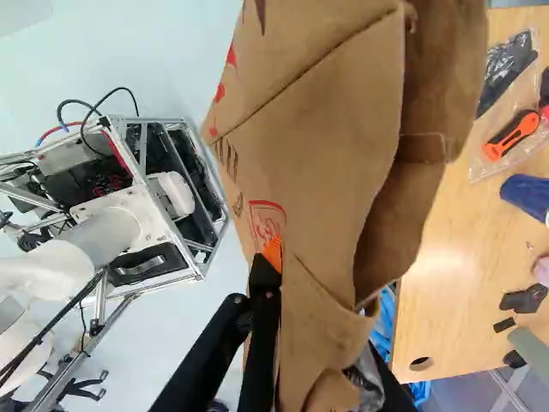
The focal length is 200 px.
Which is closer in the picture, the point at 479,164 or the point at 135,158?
the point at 479,164

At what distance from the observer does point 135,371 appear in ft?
6.203

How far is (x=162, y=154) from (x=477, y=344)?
50.66 inches

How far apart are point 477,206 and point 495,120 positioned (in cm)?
18.2

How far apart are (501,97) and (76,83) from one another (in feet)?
4.910

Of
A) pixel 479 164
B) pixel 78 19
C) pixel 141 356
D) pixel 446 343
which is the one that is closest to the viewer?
pixel 479 164

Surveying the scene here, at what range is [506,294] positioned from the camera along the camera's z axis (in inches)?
22.15

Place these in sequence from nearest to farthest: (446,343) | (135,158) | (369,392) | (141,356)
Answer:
(369,392), (135,158), (446,343), (141,356)

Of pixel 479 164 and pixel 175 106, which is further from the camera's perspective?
pixel 175 106

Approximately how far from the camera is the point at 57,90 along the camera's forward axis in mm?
907

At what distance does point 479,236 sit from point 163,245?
0.894m

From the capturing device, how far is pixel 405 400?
0.255 ft

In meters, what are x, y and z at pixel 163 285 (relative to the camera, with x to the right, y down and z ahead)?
(-0.428, 0.254, 0.732)

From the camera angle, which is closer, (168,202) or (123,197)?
(123,197)

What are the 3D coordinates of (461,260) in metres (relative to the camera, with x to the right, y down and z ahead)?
(0.458, 0.118, 0.518)

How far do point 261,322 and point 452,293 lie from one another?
683 mm

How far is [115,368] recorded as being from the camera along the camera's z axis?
187.6cm

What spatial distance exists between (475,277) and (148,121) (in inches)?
41.80

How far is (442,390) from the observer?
58.70 inches

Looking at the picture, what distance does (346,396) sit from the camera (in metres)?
0.074

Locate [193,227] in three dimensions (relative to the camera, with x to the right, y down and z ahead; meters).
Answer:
(-0.385, 0.058, 0.883)

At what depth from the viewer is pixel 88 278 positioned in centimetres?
43.6

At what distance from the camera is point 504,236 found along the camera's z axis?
19.18 inches
